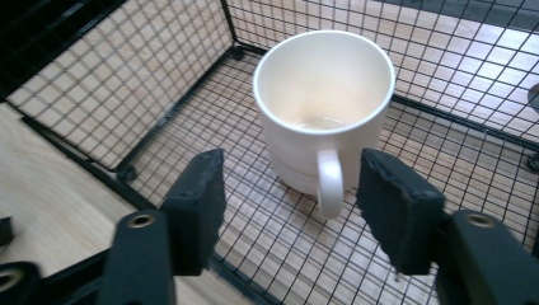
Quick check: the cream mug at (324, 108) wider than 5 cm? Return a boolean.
True
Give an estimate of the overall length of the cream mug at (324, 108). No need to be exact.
11 cm
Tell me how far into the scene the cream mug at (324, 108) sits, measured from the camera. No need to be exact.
23 cm
